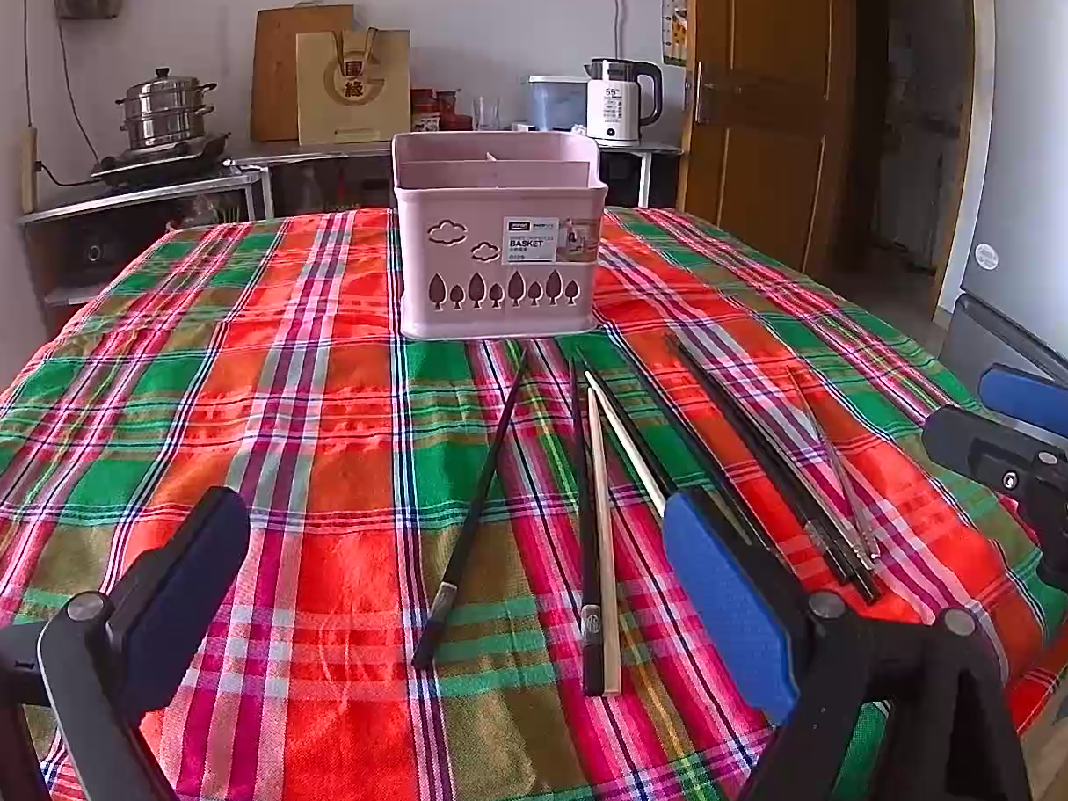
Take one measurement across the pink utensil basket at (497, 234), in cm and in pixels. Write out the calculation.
Physical span ≈ 13.9 cm
Edge pixels: (400, 237), (598, 234)
Span in the image = √((598 - 400)² + (237 - 234)²) = 198 px
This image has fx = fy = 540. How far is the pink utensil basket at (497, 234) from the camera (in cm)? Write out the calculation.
Depth = focal length × physical span / span in the image = 540 × 13.9 / 198 = 37.9 cm
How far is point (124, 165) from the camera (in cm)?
115.1
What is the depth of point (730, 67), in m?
1.27
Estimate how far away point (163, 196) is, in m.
1.17
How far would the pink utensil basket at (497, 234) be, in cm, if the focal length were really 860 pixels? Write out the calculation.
Depth = focal length × physical span / span in the image = 860 × 13.9 / 198 = 60.4 cm
